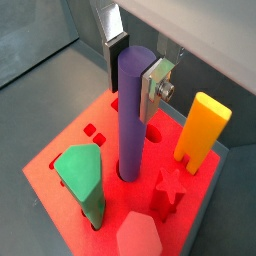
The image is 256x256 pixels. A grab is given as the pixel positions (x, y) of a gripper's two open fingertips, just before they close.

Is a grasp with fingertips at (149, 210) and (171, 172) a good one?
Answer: Yes

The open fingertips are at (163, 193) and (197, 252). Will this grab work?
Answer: No

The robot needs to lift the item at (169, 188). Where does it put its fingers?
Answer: [[147, 179], [185, 214]]

